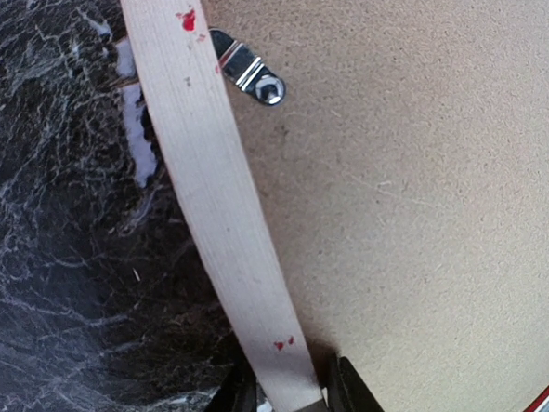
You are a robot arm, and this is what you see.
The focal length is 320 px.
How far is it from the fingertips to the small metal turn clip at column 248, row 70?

8.8 centimeters

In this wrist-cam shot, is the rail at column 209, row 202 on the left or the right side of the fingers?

Left

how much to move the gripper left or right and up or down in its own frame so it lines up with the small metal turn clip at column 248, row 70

Left by 1.1 centimeters, up by 8.7 centimeters

